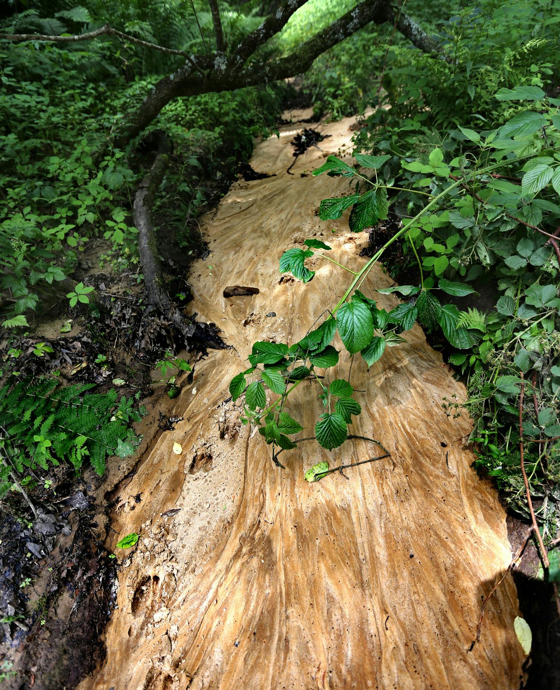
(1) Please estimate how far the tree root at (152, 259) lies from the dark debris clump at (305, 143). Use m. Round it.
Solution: About 1.17 m.
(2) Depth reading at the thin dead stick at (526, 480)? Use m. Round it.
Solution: About 0.84 m.
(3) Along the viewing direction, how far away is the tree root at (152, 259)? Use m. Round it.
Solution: About 1.44 m.
